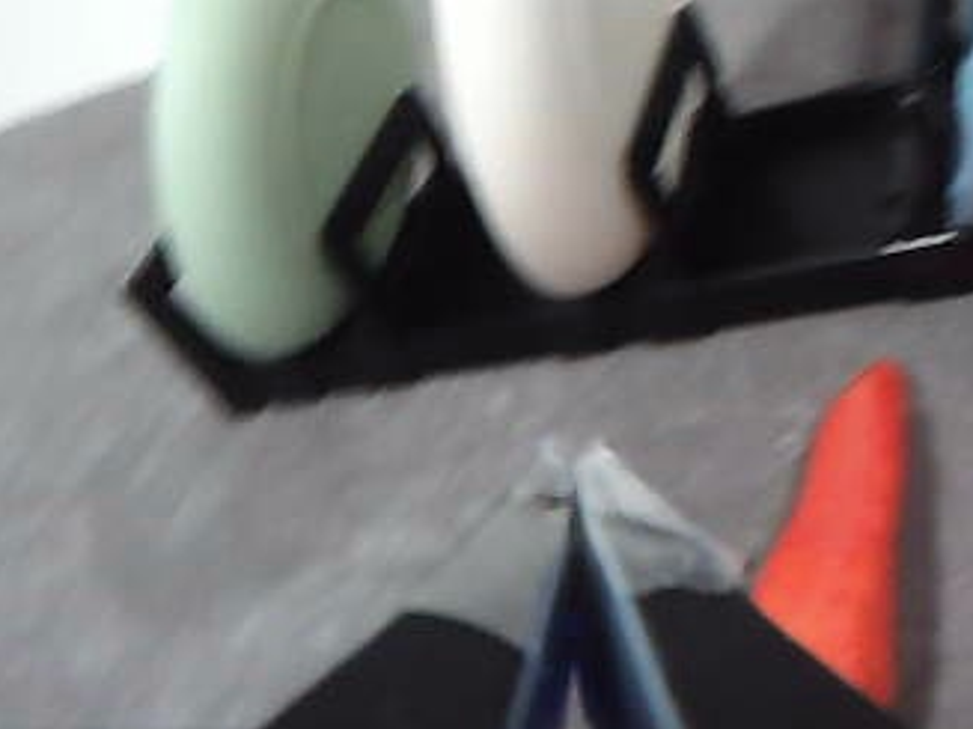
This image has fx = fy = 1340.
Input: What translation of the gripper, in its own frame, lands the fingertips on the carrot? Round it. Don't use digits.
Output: Six centimetres to the right, thirteen centimetres down, seventeen centimetres forward
